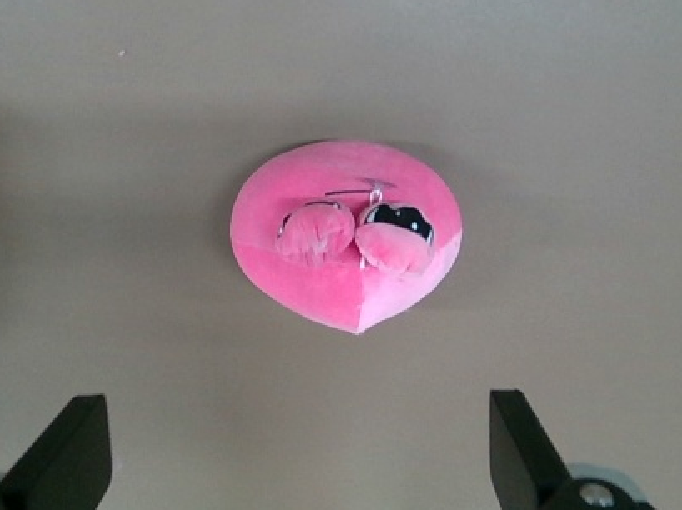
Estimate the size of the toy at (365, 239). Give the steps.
Real size ~ 17.3 cm
Edge pixels: (249, 181), (441, 278)
Size in the image = sqrt((441 - 249)**2 + (278 - 181)**2) = 215 px
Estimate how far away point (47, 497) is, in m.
0.118
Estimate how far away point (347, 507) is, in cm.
67.4
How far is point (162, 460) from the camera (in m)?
0.673
